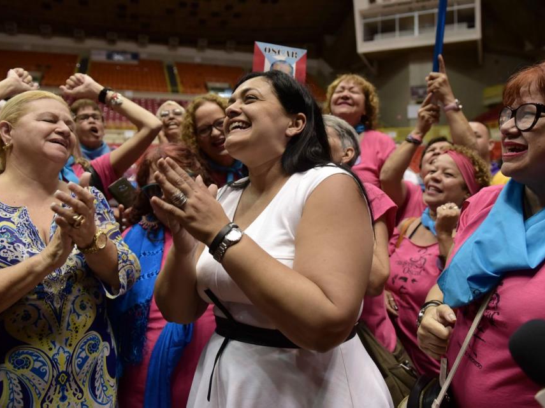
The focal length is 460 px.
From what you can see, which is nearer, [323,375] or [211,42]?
[323,375]

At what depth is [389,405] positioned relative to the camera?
3.86 ft

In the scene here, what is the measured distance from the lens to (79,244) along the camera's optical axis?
1427 mm

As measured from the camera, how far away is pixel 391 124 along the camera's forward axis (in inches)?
494

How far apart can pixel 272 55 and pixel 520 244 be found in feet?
4.81

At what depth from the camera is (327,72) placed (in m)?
14.7

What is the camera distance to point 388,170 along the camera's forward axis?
246 centimetres

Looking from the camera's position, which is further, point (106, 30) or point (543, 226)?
point (106, 30)

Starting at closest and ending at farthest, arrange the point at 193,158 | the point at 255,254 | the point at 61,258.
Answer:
the point at 255,254 < the point at 61,258 < the point at 193,158

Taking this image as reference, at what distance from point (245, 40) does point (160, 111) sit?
39.5ft

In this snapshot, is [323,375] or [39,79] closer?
[323,375]

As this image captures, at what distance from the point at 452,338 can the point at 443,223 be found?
30.4 inches

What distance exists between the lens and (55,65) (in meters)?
12.9

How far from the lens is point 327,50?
47.4ft

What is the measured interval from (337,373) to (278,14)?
13.2 meters

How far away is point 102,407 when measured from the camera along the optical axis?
1.51 m

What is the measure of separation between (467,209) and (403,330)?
0.89m

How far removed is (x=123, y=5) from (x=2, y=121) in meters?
12.3

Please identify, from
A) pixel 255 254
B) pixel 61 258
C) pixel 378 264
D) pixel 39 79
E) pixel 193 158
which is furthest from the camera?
pixel 39 79

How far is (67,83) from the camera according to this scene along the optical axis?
2.38m

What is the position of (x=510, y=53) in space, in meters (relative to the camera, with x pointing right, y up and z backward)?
(6.28, 3.98, -12.20)

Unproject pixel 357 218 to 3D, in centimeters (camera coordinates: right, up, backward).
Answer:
(19, -3, -105)

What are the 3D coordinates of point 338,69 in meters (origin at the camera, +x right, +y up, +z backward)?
(2.05, 4.18, -14.31)
